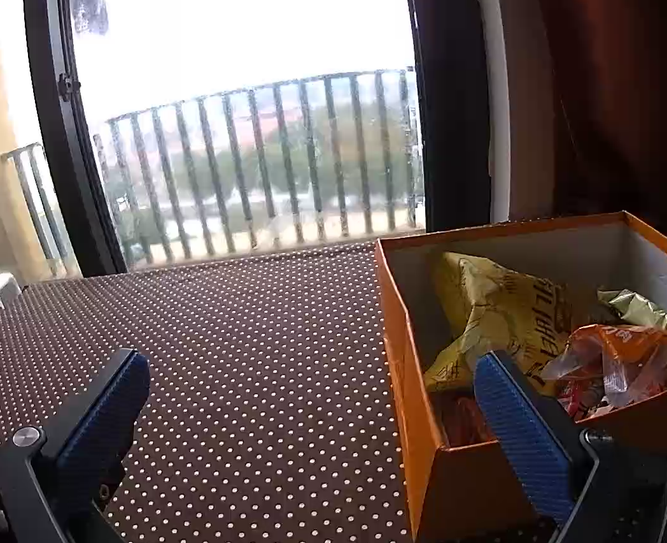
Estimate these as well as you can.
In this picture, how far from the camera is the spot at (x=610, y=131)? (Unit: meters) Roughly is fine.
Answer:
0.45m
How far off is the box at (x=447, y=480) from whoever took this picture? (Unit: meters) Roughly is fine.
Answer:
0.16m
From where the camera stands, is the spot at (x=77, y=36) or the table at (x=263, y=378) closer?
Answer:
the table at (x=263, y=378)
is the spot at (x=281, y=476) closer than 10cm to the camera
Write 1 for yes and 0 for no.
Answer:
0
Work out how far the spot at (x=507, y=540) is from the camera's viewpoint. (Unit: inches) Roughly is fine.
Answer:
8in
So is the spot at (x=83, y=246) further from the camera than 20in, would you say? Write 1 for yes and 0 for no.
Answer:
1
